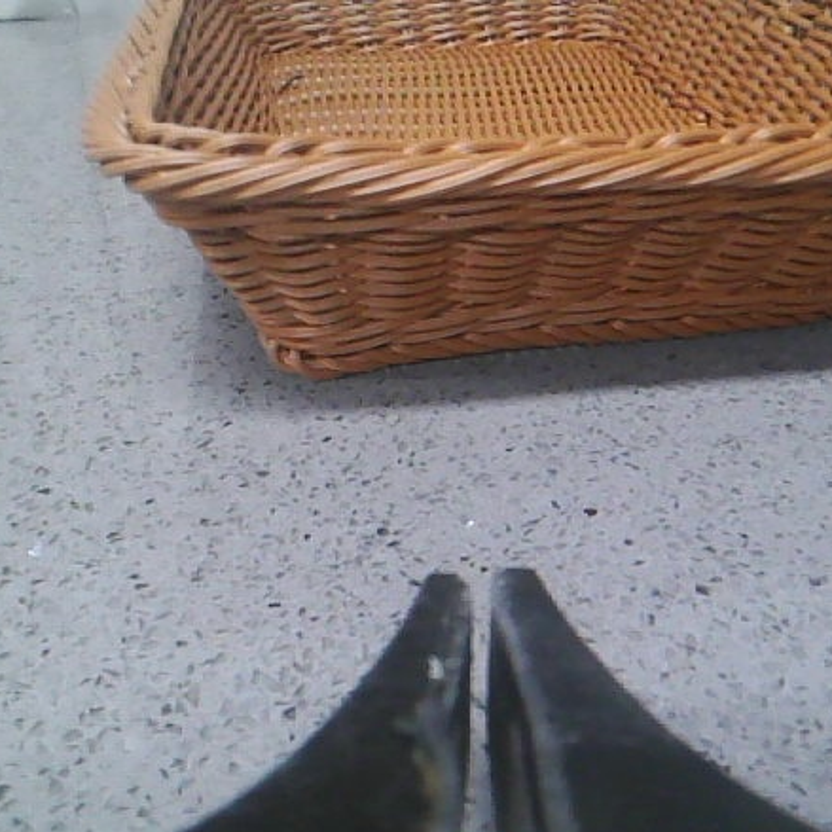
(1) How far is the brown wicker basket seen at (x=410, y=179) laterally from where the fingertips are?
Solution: 11 millimeters to the left
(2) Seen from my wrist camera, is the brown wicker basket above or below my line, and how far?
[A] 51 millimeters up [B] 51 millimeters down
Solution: A
